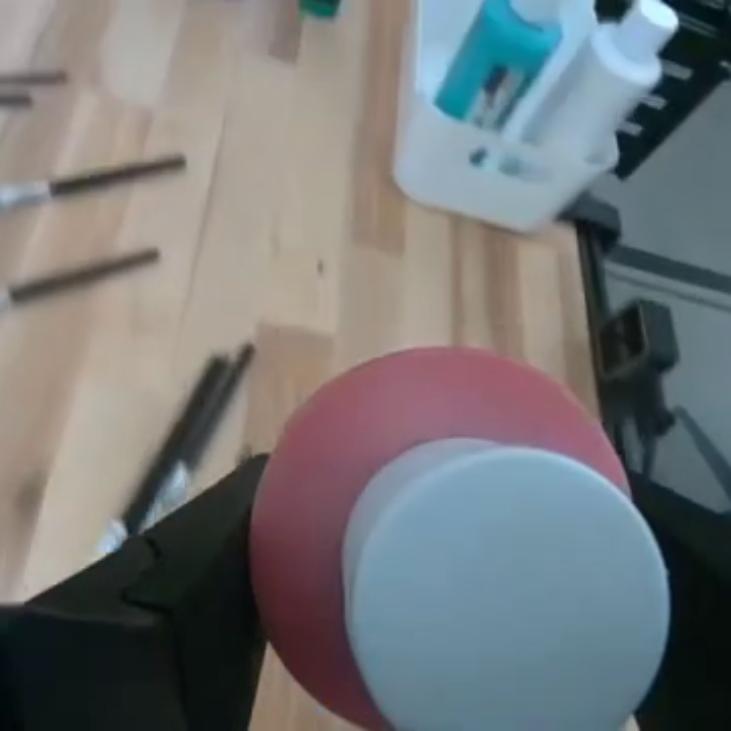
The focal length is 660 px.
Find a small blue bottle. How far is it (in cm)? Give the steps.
Position in the image: (514, 37)
Opposite edges: (466, 38), (538, 76)
Span in the image = √((538 − 466)² + (76 − 38)²) = 81 px
Actual span ≈ 4.6 cm
Depth = focal length × actual span / span in the image = 660 × 4.6 / 81 = 37.5 cm
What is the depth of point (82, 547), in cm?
30.5
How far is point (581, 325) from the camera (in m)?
0.472
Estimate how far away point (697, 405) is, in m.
1.569
